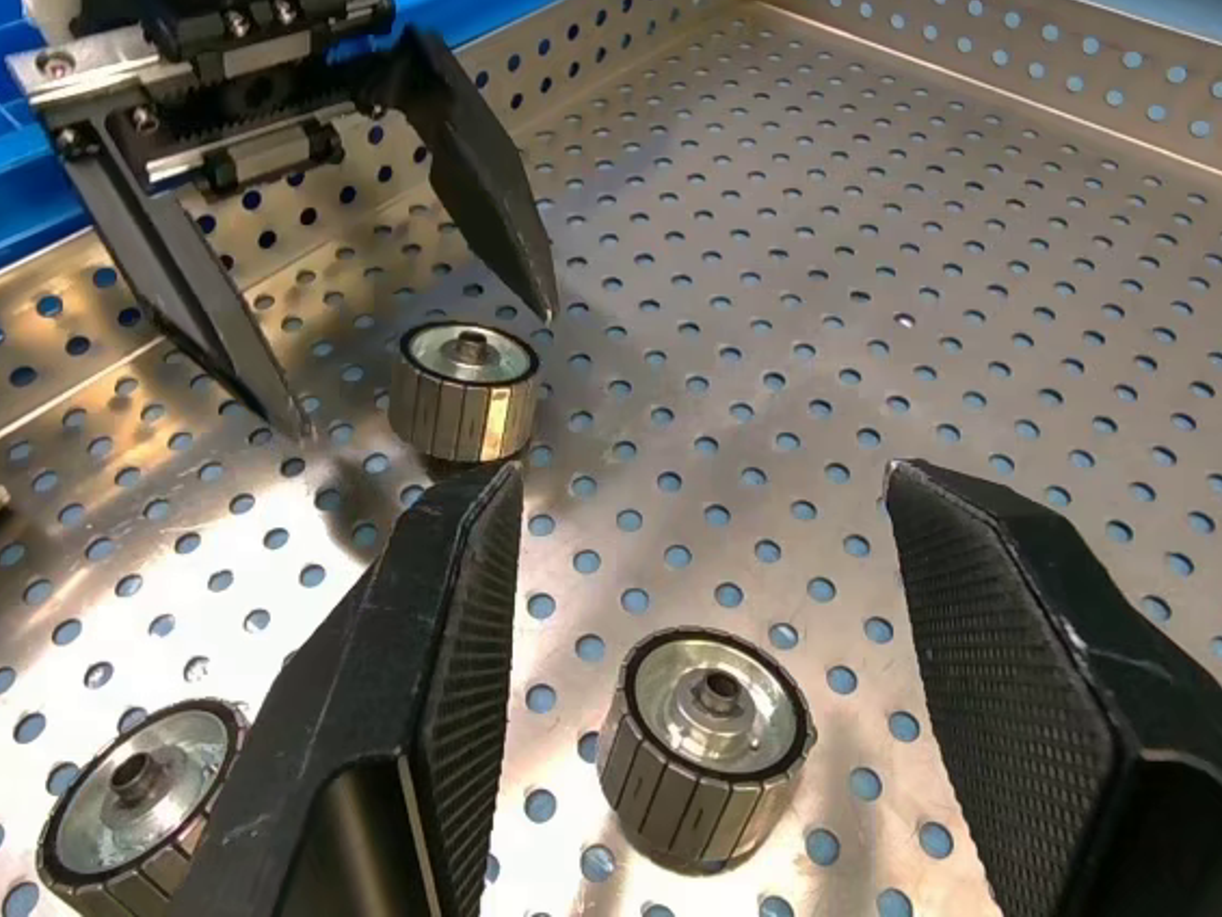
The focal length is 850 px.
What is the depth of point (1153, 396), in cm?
23.9
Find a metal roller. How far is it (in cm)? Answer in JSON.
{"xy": [710, 727], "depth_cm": 15.0}
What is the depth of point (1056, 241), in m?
0.285
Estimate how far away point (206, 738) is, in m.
0.153
